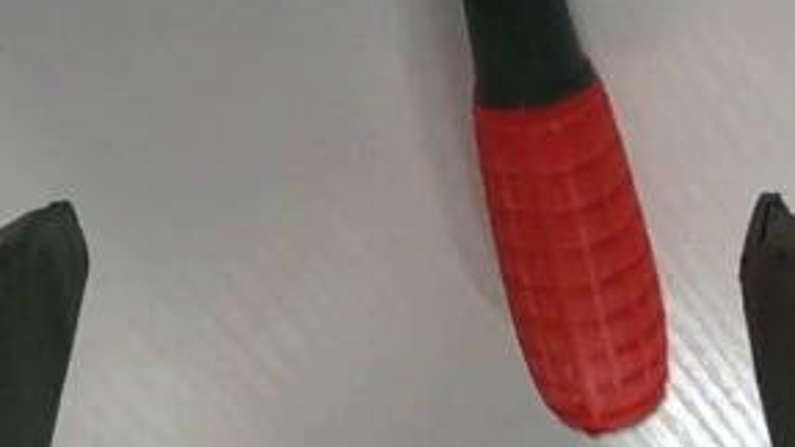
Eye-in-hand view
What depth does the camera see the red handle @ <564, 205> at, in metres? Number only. 0.164
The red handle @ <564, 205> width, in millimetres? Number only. 22
